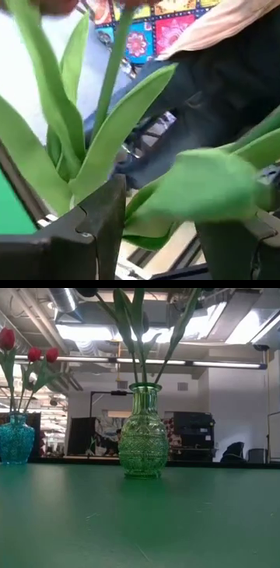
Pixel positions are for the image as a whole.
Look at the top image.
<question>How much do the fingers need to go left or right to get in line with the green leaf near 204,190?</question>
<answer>Close to 1.2 cm right.</answer>
